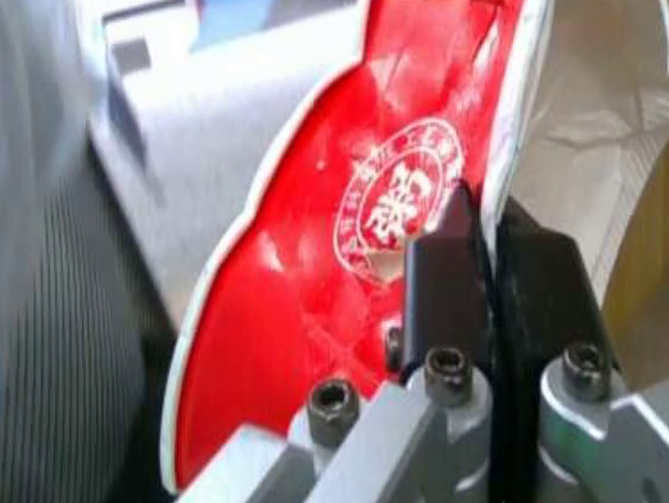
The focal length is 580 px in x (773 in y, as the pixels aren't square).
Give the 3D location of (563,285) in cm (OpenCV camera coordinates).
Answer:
(4.3, 0.5, 10.4)

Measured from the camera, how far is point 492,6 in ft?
0.488

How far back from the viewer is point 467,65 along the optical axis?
151mm

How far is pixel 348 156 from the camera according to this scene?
0.168 m

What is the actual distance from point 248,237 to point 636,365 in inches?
18.45

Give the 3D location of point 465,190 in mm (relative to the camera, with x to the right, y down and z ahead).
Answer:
(31, -11, 133)

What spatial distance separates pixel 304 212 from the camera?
0.556 feet

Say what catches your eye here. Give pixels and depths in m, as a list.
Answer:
- carton (380, 164): 0.161 m

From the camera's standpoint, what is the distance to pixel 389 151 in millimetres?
161

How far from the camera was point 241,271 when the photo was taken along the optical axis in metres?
0.170

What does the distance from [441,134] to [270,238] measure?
0.179 ft

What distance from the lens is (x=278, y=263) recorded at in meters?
0.168

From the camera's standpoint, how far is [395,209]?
0.502ft

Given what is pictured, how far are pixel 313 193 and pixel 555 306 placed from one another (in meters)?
0.086
